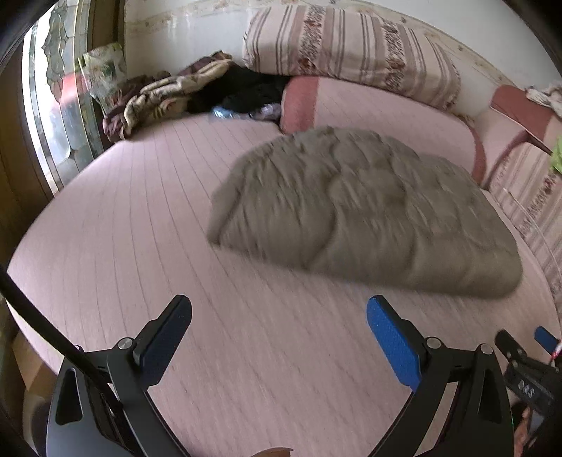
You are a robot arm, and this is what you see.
Could you estimate how far point (x=156, y=86) is from the camera?
Options: 36 cm | 54 cm
Answer: 54 cm
Estimate the distance between the camera and point (x=190, y=254).
Options: 26 cm | 17 cm
Answer: 26 cm
Find the depth of point (x=330, y=268).
Options: 38 cm | 22 cm
Answer: 22 cm
